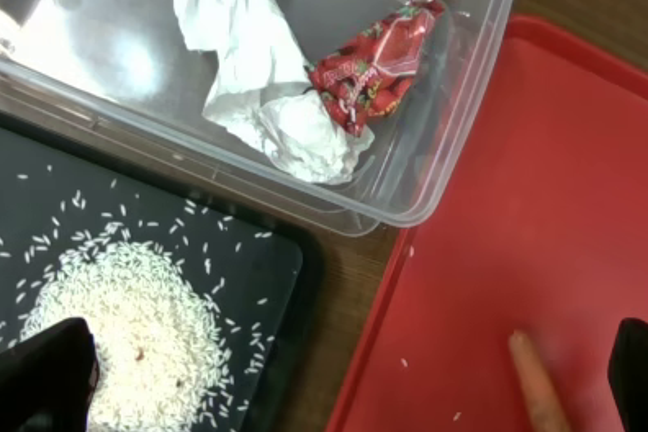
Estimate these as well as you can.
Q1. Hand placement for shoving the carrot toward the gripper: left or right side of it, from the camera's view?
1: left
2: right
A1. 2

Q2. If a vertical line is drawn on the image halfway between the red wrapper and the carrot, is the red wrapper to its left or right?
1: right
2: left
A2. 2

